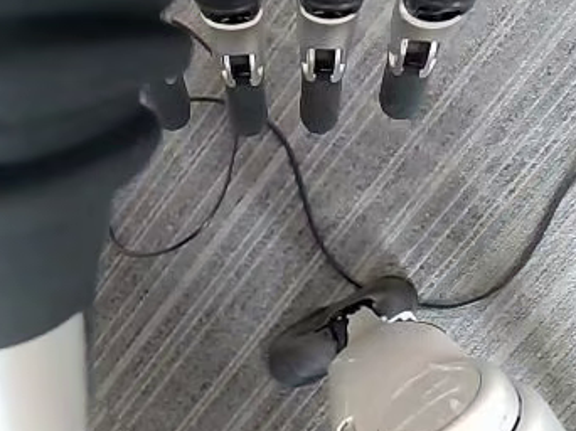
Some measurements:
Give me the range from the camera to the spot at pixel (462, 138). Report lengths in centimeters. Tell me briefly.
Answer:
I'd estimate 56.5 cm.
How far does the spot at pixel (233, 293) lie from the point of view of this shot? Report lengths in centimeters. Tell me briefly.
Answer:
Its depth is about 60.9 cm.
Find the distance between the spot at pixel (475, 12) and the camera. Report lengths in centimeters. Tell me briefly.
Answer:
About 55.4 cm.
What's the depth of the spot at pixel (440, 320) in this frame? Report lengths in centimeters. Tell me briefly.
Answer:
Estimated at 58.2 cm.
